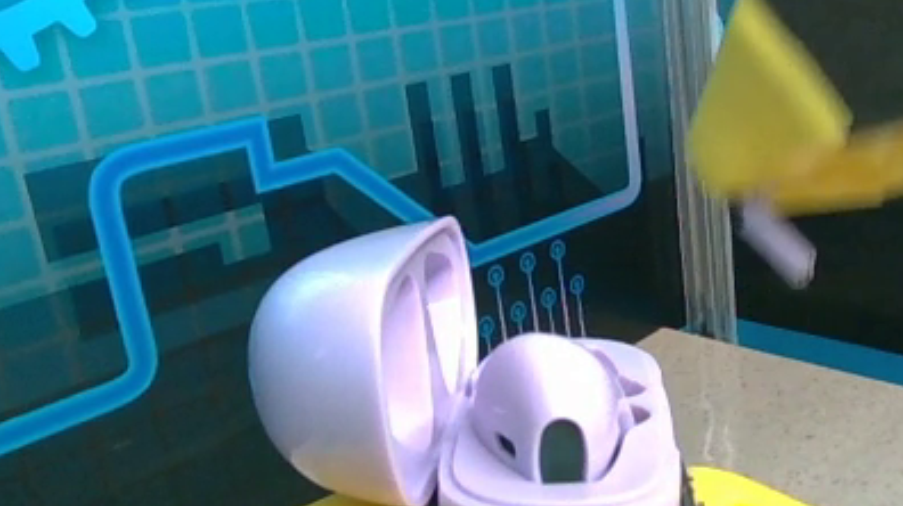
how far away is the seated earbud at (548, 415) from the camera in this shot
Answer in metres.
0.073 metres from the camera.
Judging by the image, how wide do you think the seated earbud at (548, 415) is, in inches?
Maybe 0.5 inches.
